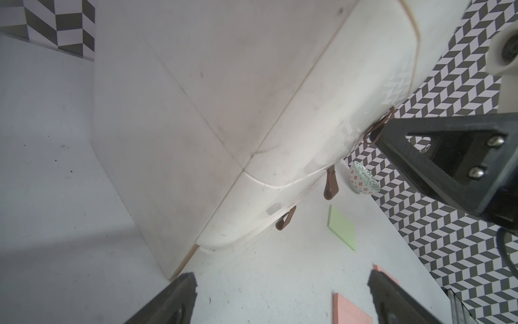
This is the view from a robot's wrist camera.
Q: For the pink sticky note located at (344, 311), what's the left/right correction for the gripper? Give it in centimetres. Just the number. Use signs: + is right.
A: 10
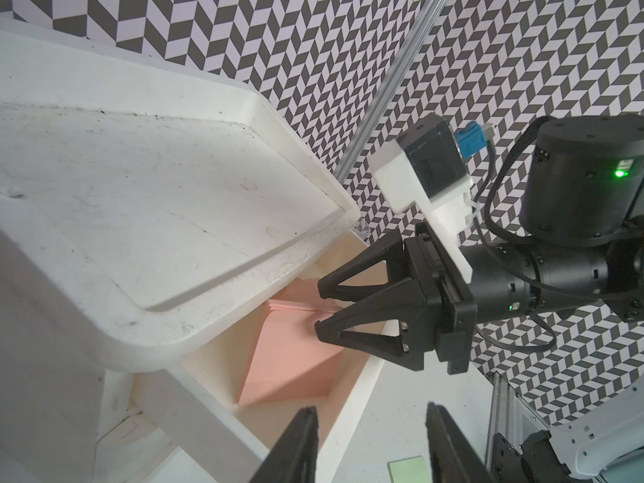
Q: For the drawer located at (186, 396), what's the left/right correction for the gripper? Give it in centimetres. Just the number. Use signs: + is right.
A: -9
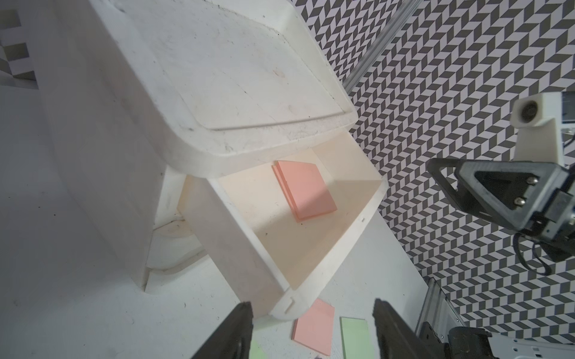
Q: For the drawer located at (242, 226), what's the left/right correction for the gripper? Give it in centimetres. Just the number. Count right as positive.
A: -4
